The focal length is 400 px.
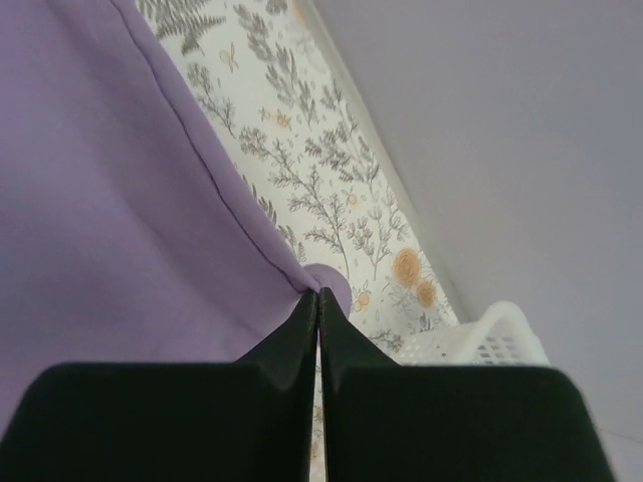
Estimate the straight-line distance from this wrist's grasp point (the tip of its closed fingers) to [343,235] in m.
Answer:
0.215

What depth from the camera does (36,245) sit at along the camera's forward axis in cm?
21.1

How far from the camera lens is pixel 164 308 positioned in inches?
9.37

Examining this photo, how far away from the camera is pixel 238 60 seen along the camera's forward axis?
0.307 meters

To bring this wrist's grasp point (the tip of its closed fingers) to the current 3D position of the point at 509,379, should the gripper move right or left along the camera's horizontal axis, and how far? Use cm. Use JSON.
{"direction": "right", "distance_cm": 1.7}

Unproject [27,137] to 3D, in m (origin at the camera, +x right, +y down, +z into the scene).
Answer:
(-0.159, -0.059, 0.210)

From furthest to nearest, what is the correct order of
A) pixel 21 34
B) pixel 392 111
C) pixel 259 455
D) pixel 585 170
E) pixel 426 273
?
pixel 426 273 → pixel 392 111 → pixel 585 170 → pixel 21 34 → pixel 259 455

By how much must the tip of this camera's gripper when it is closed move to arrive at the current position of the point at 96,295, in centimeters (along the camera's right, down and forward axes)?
(-12.8, 1.0, 7.6)

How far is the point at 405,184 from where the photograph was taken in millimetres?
422

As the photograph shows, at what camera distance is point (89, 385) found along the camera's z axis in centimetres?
3.3

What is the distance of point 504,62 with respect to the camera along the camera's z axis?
28.9 cm

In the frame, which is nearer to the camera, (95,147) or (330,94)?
(95,147)

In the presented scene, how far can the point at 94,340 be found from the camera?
226 mm

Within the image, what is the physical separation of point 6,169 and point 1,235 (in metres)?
0.035

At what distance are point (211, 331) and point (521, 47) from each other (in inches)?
11.32

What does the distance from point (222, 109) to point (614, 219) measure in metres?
0.314

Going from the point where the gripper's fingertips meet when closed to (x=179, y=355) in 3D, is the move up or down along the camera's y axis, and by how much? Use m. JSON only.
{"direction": "down", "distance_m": 0.049}

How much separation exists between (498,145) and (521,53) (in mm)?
74

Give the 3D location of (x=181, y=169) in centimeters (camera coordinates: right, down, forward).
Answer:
(-7.9, -4.3, 22.1)

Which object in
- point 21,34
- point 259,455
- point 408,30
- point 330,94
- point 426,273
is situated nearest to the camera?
point 259,455

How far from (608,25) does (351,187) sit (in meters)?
0.212

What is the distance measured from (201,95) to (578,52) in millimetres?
259

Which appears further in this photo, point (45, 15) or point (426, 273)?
point (426, 273)

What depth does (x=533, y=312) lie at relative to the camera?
417 millimetres

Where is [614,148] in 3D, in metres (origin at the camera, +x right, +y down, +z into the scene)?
(0.206, -0.069, 0.275)

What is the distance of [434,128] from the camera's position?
36.3cm

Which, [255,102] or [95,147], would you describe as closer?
[95,147]
